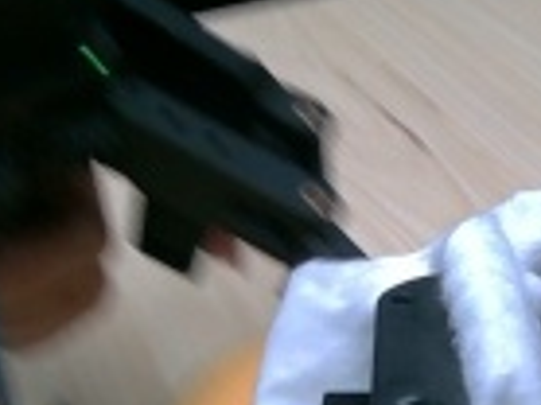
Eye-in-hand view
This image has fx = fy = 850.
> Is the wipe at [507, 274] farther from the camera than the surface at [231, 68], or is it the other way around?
the surface at [231, 68]
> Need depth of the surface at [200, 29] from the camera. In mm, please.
194 mm
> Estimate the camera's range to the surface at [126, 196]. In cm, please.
39.0 cm
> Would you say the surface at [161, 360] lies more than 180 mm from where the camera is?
yes
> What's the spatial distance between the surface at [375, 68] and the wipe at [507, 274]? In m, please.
0.404 m
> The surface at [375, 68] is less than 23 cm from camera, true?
no
